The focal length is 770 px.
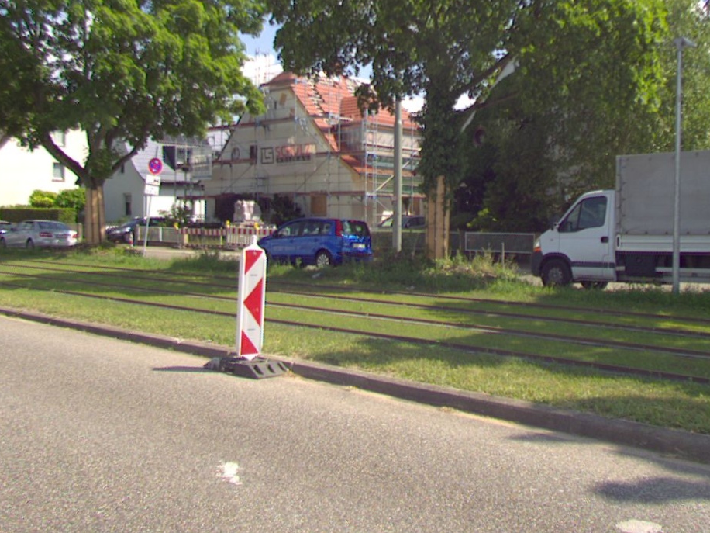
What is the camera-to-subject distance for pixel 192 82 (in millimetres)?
30630

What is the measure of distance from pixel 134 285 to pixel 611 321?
431 inches

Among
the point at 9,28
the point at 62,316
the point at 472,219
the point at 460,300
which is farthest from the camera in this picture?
the point at 9,28

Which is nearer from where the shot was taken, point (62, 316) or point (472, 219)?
point (62, 316)

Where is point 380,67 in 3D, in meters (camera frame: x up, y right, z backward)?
(5.29, 0.72, -20.82)

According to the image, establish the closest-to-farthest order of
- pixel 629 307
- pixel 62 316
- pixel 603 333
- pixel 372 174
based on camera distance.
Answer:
1. pixel 603 333
2. pixel 62 316
3. pixel 629 307
4. pixel 372 174

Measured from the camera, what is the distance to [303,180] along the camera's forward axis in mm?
41929

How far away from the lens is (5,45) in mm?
26632

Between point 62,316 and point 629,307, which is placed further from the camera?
point 629,307

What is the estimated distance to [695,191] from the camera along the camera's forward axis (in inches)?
562

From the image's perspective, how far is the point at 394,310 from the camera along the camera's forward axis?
42.2ft

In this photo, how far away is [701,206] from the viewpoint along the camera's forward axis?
1424cm

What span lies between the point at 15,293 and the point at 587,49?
12490 mm

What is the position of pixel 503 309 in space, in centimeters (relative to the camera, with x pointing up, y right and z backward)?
(-70, 253, -1313)

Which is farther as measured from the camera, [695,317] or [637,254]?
[637,254]

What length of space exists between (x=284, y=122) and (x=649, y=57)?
28.0 metres

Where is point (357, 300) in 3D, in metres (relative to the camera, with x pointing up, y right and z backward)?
(-0.60, 0.05, -14.17)

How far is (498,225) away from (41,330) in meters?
19.2

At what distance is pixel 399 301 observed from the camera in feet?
47.2

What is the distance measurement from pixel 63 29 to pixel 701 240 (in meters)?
27.9

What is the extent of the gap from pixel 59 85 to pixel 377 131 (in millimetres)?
14588

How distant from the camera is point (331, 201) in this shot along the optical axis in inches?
1591

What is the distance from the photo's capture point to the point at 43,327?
10.9m
